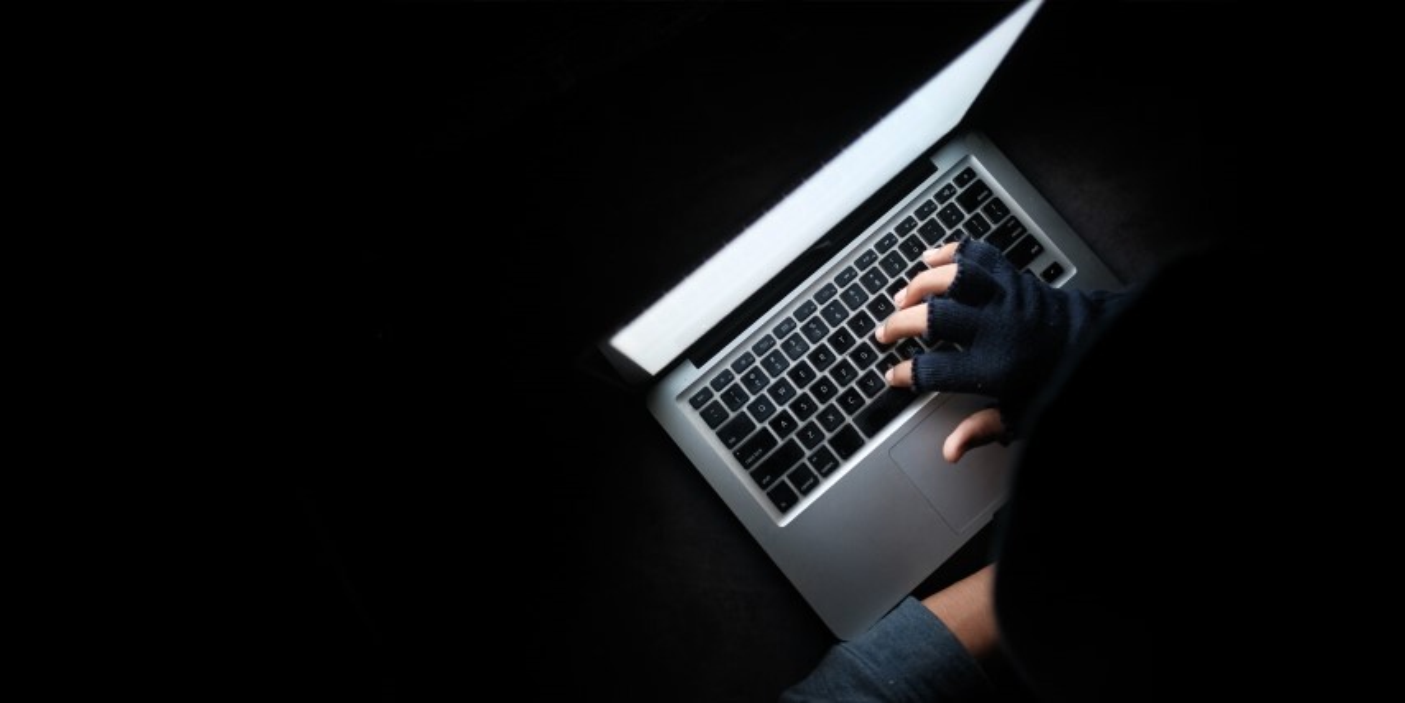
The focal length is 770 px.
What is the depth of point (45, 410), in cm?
41.6
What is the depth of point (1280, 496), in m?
0.363
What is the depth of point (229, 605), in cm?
44.6
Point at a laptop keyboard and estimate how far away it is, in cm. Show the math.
Position in the image: (839, 351)
Endpoints: (741, 463), (991, 190)
Size in the image = √((991 - 741)² + (463 - 190)²) = 370 px
True size ≈ 26.4 cm
Depth = focal length × true size / size in the image = 770 × 26.4 / 370 = 54.9 cm
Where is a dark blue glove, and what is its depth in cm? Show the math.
Position in the image: (1002, 330)
Endpoints: (913, 361), (1124, 293)
Size in the image = √((1124 - 913)² + (361 - 293)²) = 222 px
True size ≈ 15.0 cm
Depth = focal length × true size / size in the image = 770 × 15.0 / 222 = 52.0 cm
